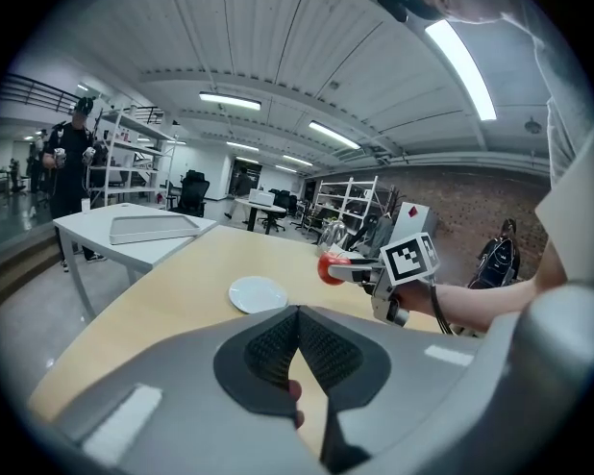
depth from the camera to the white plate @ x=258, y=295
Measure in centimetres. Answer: Somewhere near 35.4 cm.
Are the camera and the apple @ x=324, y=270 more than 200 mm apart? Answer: yes
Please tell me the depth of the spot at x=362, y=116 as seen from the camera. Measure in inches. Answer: About 81.7 in.
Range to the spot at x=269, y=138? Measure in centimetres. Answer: Approximately 418.8 cm.
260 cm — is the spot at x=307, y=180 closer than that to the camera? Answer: no
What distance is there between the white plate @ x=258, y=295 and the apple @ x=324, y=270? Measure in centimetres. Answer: Close to 18.2 cm.
